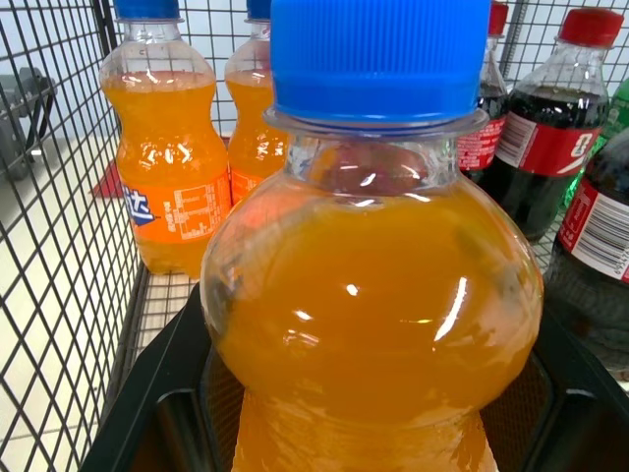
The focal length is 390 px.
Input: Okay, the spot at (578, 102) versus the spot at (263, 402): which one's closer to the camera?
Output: spot at (263, 402)
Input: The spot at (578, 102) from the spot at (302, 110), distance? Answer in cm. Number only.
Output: 26
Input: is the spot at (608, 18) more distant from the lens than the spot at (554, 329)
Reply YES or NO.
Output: YES.
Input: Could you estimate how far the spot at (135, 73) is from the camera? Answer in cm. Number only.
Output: 21
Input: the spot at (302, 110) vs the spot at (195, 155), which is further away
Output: spot at (195, 155)
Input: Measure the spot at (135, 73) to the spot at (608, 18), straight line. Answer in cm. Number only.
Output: 27
